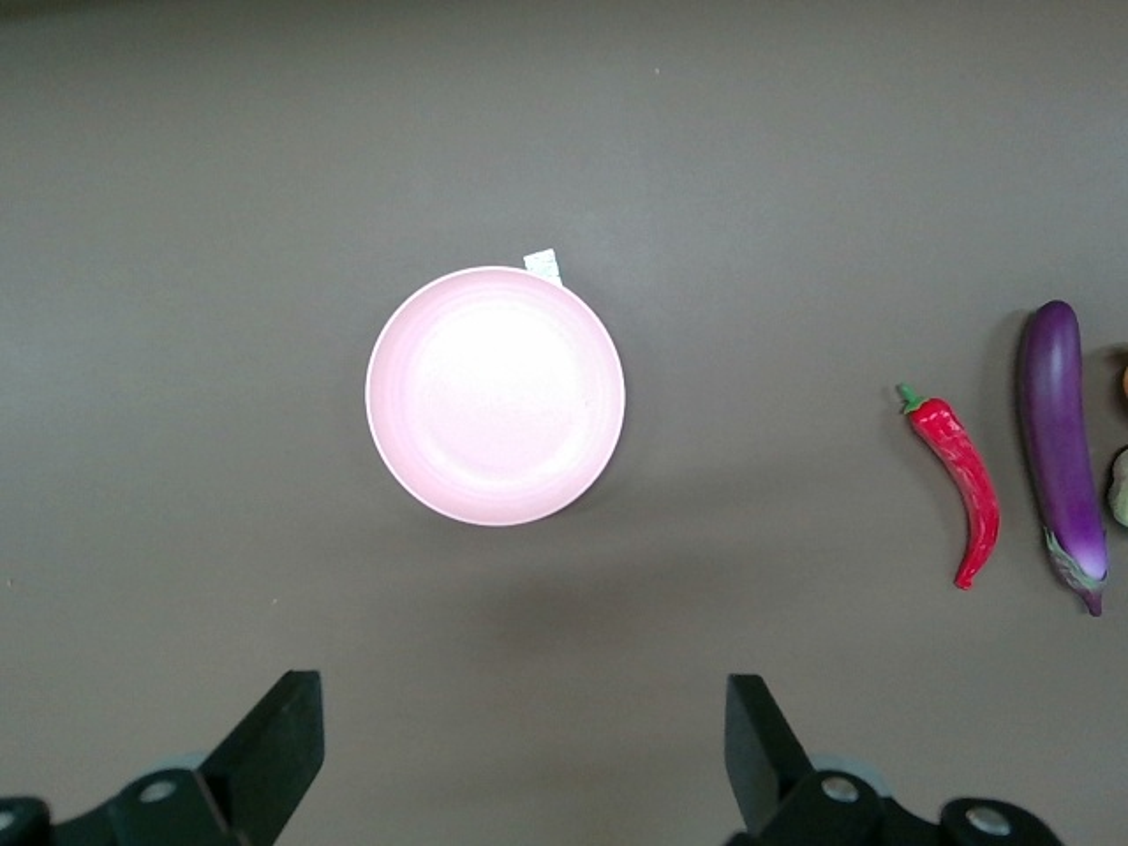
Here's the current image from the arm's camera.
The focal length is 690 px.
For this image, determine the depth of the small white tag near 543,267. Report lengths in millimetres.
Looks like 534 mm.
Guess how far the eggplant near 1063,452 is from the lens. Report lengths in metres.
The camera is 0.514 m from the eggplant near 1063,452.
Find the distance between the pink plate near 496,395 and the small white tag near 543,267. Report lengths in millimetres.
It comes to 107 mm.
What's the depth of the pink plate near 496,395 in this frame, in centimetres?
Close to 53.9 cm.
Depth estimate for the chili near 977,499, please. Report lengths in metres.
Close to 0.532 m.
